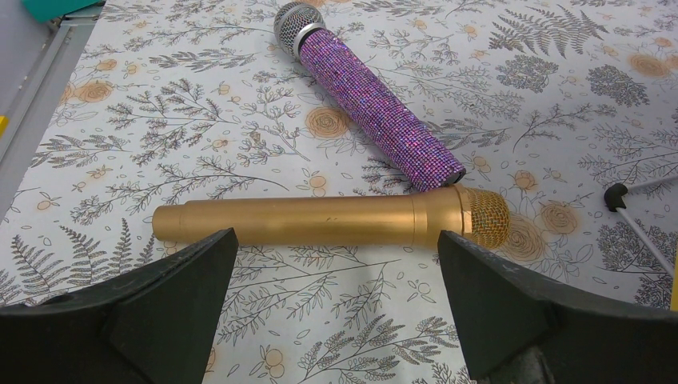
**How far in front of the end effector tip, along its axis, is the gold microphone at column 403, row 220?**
Roughly 4.8 cm.

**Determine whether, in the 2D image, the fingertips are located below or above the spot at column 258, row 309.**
Above.

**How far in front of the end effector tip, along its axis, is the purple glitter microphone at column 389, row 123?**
Roughly 13.1 cm.

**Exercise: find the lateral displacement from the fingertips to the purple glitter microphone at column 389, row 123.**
Right 4.0 cm.

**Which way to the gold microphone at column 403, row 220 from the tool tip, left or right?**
Right.

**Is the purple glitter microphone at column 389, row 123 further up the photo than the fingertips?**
Yes.

